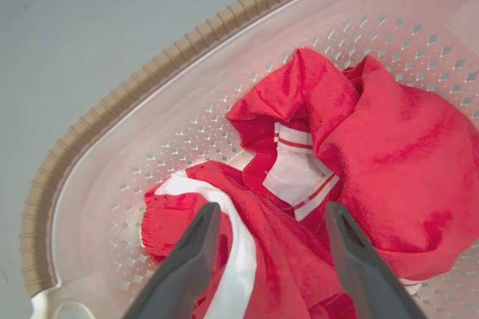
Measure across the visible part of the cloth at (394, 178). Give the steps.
Real span ~ 17.5 cm
Endpoints: (259, 82), (477, 237)
Apparent span = sqrt((477 - 259)**2 + (237 - 82)**2) = 267 px
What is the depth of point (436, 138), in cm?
17.4
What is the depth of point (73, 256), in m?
0.147
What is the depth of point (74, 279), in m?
0.144
